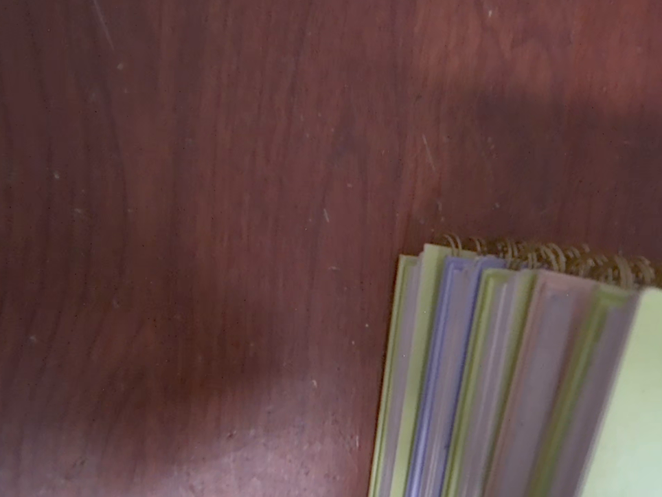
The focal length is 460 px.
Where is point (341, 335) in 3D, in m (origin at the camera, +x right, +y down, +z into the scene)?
(0.004, 0.025, 0.137)

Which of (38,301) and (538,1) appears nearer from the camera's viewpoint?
(38,301)

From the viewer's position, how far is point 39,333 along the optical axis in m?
0.12

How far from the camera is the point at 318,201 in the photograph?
133 mm

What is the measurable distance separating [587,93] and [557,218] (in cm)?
4.1

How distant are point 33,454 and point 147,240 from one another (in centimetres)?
5.6

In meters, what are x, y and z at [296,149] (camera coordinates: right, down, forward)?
(-0.008, -0.025, 0.130)

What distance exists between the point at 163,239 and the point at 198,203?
1.2 cm

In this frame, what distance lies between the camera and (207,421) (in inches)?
5.08

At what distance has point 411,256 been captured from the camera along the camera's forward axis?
0.14m

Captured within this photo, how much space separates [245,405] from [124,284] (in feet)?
0.14

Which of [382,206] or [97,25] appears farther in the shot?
[382,206]

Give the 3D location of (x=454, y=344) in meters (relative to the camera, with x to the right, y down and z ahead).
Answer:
(0.033, 0.024, 0.116)

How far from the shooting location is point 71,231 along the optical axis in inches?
4.65

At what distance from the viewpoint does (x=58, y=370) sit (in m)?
0.12

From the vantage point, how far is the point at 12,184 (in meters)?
0.12

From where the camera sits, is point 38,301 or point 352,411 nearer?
point 38,301

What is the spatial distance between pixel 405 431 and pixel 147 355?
0.07 m

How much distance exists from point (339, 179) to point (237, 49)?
0.129 feet

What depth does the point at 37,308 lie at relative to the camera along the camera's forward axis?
0.385 ft

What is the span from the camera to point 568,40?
0.15 meters
